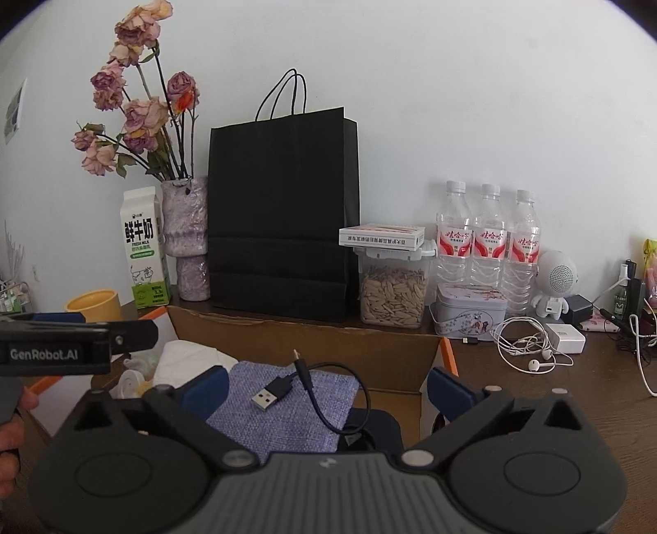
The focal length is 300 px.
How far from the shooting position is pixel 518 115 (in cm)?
38.9

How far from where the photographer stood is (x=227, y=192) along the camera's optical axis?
0.472 metres

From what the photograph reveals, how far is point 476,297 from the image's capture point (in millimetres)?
399

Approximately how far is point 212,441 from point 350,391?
13.2 cm

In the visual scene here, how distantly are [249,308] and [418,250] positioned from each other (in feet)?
0.985

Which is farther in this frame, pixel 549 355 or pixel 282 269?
pixel 282 269

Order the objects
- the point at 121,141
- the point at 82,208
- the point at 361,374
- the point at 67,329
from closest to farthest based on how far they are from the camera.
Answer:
the point at 67,329 < the point at 361,374 < the point at 121,141 < the point at 82,208

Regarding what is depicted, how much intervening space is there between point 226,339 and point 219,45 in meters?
0.640

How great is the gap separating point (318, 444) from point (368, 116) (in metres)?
0.512

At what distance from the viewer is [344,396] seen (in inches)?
7.08

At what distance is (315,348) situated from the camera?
0.304m

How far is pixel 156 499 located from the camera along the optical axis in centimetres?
3.8

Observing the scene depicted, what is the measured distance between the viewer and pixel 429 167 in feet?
1.543

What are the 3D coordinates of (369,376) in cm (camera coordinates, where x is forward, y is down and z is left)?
(30.2, 8.1, -4.1)

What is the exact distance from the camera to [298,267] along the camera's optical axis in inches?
18.54

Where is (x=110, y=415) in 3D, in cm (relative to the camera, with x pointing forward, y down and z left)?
(6.1, 3.1, 5.8)

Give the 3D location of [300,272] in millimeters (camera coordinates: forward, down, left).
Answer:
(472, -37, 44)

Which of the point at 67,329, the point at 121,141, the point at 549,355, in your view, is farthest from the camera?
the point at 121,141

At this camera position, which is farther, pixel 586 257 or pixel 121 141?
pixel 121 141

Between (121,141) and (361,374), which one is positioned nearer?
(361,374)

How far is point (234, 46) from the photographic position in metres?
0.471

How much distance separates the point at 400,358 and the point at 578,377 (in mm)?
261

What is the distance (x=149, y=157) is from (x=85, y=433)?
0.595 metres
